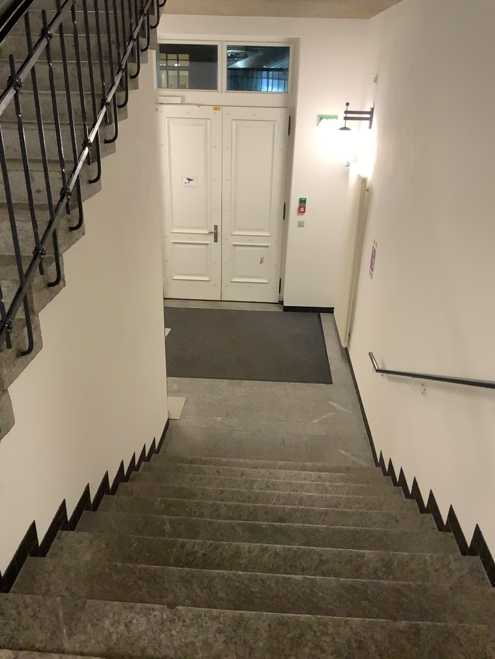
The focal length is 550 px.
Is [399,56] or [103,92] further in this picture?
[399,56]

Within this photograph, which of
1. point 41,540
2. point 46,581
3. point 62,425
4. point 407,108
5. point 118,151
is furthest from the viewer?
point 407,108

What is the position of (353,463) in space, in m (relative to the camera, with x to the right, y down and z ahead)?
(0.87, 1.15, 4.45)

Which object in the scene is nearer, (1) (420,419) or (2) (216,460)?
(1) (420,419)

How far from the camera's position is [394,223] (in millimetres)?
4371

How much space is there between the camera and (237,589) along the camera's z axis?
209 centimetres

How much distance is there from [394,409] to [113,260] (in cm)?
226

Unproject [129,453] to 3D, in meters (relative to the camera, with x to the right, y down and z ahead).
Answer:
(-0.83, 0.92, 3.84)

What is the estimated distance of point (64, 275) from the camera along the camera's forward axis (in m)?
2.47

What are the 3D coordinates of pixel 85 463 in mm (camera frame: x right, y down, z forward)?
(-855, 749, 2900)

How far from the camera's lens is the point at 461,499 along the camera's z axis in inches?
107

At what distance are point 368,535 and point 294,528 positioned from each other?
39 centimetres

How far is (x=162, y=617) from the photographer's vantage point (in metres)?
1.82

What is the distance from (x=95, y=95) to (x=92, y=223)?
614mm

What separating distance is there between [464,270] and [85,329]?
6.46 ft

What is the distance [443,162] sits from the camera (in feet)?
10.6

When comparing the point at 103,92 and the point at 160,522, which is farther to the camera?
the point at 160,522

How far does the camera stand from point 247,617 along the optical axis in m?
1.85

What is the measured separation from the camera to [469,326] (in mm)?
2701

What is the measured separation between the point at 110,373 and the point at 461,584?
2.13 m

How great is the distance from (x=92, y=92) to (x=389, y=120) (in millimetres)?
3041

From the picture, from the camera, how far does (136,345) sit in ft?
12.8

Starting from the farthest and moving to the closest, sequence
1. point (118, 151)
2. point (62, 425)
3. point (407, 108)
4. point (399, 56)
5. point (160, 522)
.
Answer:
1. point (399, 56)
2. point (407, 108)
3. point (118, 151)
4. point (160, 522)
5. point (62, 425)
